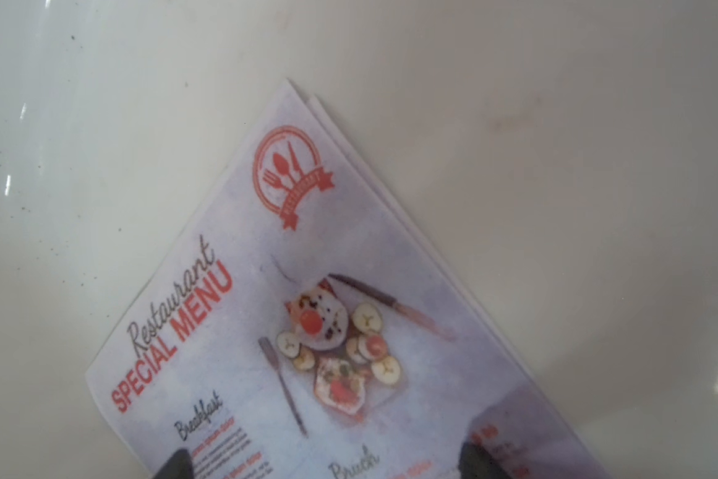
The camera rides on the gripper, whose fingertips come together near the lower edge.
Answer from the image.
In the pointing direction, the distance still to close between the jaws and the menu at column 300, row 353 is 1.1 inches.
